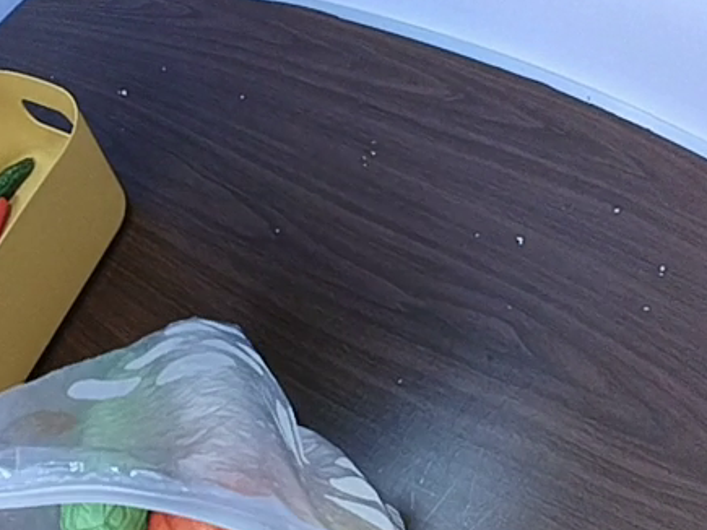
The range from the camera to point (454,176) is 42 centimeters.
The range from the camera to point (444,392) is 35 centimeters.
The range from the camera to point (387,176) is 43 centimeters.
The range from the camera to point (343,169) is 44 centimeters.
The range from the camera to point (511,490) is 32 centimeters.
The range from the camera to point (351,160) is 44 centimeters.
